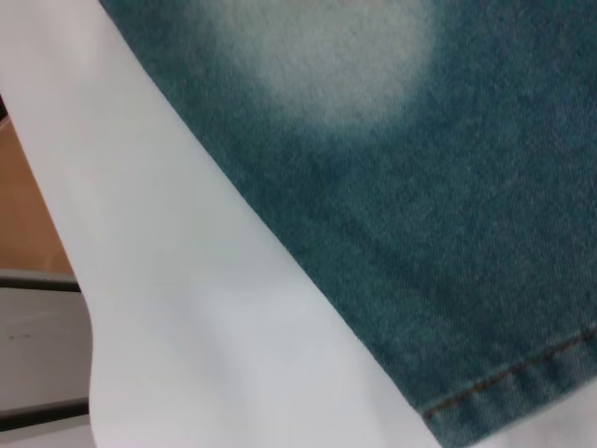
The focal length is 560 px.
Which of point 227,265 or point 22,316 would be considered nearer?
point 227,265

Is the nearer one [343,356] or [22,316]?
[343,356]

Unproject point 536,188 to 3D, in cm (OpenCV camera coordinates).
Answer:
(8.5, -1.4, 20.8)

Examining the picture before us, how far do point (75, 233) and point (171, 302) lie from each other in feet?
0.237

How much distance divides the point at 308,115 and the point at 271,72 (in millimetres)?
29

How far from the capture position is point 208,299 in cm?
25.8

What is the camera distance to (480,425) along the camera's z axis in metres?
0.202

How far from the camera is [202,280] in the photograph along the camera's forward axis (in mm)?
260

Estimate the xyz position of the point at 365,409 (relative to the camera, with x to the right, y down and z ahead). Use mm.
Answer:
(24, 72, 222)

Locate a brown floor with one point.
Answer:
(24, 216)

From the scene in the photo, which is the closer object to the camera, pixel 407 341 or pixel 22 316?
pixel 407 341

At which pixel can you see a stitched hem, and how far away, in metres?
(503, 384), 0.202 metres

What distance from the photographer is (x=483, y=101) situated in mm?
220

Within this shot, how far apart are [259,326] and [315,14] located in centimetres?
14.1

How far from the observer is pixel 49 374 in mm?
561

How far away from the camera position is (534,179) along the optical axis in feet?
0.684

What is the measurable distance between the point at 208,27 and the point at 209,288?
128 mm

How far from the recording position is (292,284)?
242mm

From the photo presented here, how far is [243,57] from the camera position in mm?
268
